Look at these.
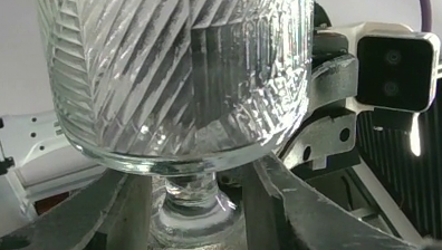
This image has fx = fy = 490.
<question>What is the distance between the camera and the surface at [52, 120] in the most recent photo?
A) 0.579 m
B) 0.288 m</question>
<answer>A</answer>
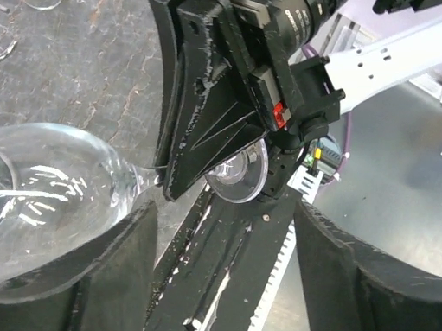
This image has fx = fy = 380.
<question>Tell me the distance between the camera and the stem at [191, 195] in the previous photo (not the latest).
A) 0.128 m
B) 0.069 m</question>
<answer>A</answer>
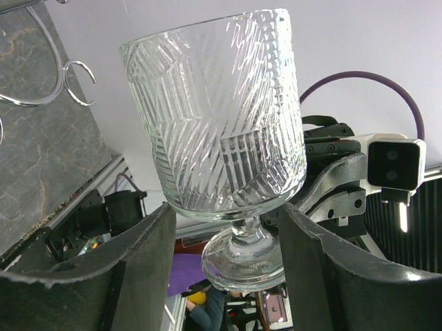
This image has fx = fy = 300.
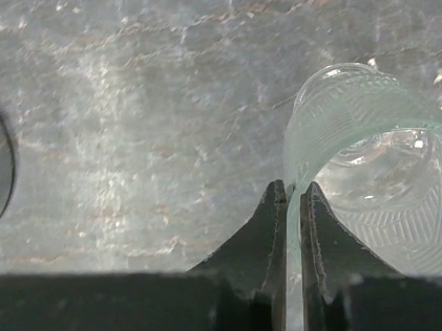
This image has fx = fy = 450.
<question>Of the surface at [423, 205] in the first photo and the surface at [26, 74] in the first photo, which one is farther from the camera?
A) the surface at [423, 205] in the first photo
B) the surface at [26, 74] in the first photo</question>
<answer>A</answer>
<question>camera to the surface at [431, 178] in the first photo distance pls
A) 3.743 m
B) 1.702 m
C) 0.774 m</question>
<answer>A</answer>
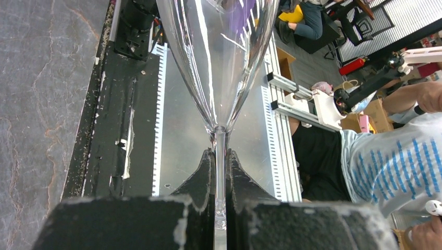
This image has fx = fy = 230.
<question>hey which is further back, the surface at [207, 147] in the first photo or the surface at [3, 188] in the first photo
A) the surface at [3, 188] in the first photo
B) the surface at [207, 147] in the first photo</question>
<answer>A</answer>
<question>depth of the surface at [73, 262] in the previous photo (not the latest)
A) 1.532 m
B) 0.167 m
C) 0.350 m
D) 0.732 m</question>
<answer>C</answer>
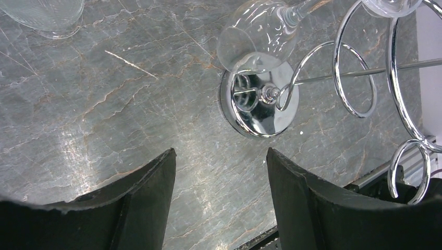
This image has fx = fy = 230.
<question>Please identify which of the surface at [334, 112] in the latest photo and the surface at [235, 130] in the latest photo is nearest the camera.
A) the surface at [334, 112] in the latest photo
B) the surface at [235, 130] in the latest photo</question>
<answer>B</answer>
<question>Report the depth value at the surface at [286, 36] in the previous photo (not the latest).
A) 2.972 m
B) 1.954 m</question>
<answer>A</answer>
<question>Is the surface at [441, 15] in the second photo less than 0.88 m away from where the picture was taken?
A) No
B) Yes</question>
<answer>B</answer>
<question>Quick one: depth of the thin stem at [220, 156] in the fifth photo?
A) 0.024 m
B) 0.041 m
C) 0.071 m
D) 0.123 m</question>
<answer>D</answer>
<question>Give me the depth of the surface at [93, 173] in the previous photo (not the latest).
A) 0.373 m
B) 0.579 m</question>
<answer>A</answer>
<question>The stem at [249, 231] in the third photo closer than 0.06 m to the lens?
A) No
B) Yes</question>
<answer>A</answer>
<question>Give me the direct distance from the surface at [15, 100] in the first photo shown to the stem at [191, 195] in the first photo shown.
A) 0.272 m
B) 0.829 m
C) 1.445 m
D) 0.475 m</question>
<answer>B</answer>
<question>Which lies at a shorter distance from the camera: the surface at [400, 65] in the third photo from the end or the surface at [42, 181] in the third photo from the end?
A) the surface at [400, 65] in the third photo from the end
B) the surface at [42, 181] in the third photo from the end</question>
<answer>A</answer>
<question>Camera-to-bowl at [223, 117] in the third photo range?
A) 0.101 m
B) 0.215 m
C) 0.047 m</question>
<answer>A</answer>
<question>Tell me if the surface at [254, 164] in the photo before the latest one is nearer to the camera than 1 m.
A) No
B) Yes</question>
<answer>B</answer>
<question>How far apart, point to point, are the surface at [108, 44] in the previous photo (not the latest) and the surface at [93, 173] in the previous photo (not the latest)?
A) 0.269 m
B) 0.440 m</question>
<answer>A</answer>
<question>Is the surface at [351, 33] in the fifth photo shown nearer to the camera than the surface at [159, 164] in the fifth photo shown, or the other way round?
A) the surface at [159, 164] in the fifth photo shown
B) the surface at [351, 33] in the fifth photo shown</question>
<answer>A</answer>
